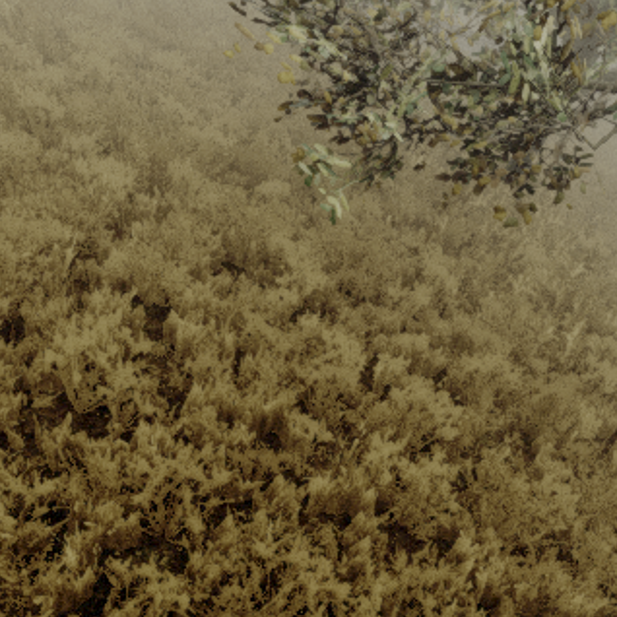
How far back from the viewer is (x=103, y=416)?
4.90m

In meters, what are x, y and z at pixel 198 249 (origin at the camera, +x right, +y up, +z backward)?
(-1.09, 0.57, -6.86)

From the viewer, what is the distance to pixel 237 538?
13.4 feet

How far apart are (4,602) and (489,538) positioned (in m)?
3.16

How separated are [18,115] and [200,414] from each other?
217 inches

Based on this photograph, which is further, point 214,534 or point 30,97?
point 30,97

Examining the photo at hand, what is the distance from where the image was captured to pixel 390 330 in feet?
22.0

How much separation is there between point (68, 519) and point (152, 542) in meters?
0.56

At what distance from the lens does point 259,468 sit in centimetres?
446

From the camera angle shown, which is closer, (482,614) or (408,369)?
(482,614)

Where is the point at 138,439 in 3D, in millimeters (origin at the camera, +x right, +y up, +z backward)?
(-1130, -924, -4413)

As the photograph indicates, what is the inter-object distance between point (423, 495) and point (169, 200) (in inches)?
181

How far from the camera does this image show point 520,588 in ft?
13.3

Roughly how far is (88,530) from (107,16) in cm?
1183

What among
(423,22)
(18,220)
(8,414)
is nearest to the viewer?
(8,414)

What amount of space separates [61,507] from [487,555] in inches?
116

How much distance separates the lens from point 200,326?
18.4ft

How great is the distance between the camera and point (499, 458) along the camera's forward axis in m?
5.35

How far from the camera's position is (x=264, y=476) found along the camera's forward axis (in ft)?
15.0

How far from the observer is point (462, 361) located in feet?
19.9

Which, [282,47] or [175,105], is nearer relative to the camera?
[175,105]

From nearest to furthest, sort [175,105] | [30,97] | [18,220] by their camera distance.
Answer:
1. [18,220]
2. [30,97]
3. [175,105]

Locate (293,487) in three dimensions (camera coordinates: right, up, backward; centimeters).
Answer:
(-8, -129, -437)
